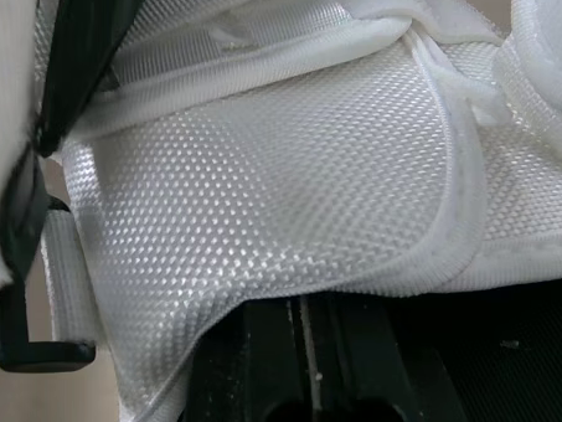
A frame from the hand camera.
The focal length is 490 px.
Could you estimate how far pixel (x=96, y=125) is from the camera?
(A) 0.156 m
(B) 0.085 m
B
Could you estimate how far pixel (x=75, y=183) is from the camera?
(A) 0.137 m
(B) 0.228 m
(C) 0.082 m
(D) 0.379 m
C
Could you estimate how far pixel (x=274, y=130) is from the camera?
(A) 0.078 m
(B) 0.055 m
A
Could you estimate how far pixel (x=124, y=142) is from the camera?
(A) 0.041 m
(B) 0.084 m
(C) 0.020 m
B
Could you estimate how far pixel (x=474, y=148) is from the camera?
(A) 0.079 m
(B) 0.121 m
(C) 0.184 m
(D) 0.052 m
A
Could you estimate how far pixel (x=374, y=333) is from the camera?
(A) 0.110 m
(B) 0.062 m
B
